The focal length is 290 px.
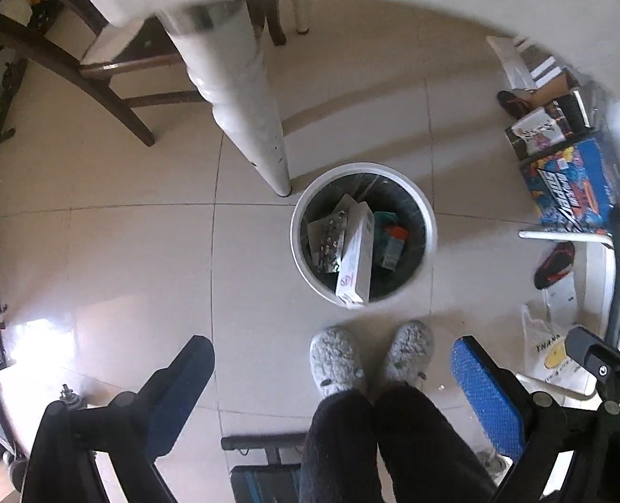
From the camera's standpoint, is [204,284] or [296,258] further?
[204,284]

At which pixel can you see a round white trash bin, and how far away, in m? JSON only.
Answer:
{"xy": [429, 235], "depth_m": 0.462}

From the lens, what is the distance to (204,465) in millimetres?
709

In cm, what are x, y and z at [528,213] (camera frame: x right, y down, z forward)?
(69.3, -12.6, 72.4)

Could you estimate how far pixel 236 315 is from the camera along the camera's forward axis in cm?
72.1

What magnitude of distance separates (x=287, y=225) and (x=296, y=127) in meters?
0.272

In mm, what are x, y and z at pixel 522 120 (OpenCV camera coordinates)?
(626, -400, 626)

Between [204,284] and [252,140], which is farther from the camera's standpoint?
[204,284]

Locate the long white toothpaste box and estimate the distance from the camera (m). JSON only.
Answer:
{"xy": [356, 254], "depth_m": 0.449}

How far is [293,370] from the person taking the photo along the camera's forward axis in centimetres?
71.6

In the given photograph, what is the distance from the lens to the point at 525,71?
708 mm

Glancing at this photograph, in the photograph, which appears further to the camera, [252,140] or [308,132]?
[308,132]

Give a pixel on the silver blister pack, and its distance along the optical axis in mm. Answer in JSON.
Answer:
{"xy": [331, 243], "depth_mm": 496}

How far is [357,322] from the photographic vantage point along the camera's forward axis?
28.29 inches

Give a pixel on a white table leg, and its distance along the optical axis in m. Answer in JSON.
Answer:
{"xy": [244, 94], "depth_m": 0.232}

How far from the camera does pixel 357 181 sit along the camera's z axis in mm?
512

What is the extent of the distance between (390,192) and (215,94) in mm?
372

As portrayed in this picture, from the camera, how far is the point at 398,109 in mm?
735

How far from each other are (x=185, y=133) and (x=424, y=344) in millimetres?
871

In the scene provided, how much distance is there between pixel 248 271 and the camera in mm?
724

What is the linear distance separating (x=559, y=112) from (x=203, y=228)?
1006mm
